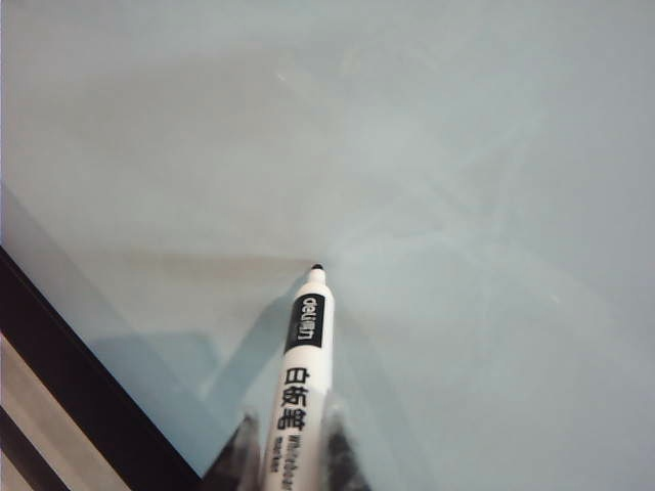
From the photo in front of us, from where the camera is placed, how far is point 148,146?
198 mm

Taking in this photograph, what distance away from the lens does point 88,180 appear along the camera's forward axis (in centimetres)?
20.1

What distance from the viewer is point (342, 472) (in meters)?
0.083
